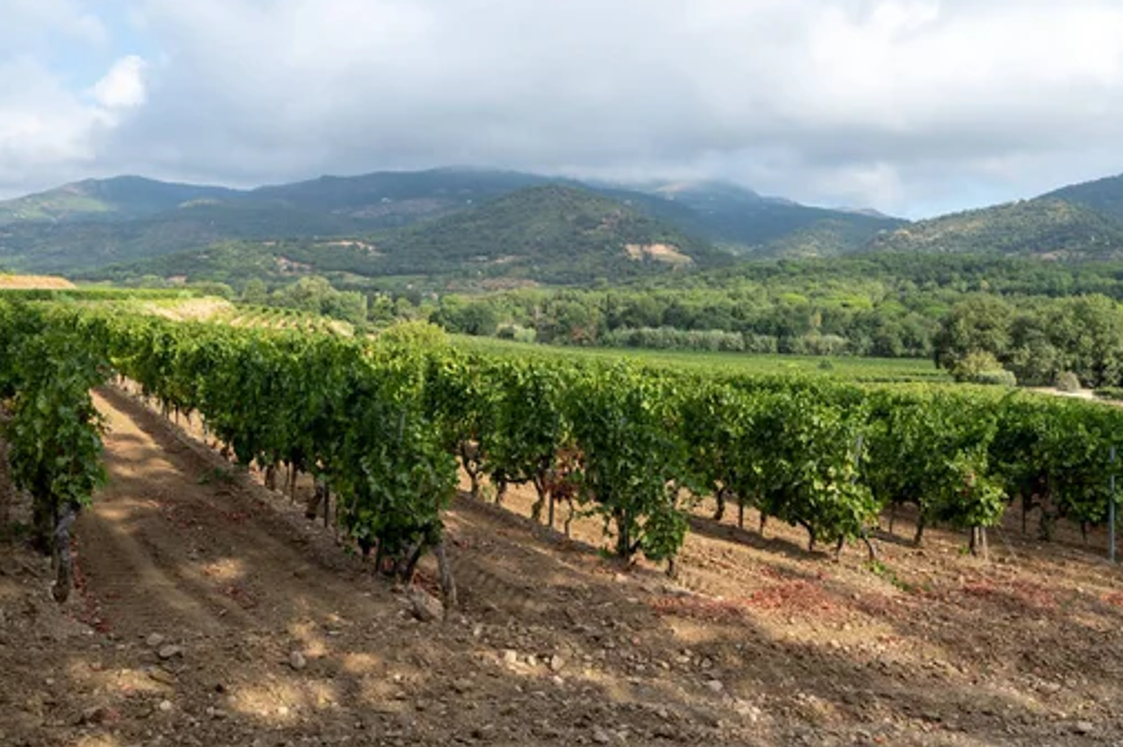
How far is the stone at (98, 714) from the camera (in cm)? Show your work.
Endpoints: (79, 719), (118, 714)
True size ~ 36.4 cm
Apparent size = sqrt((118 - 79)**2 + (719 - 714)**2) = 39 px
Focal length ~ 820 px
Depth = focal length * true size / apparent size = 820 * 36.4 / 39 = 765.3 cm
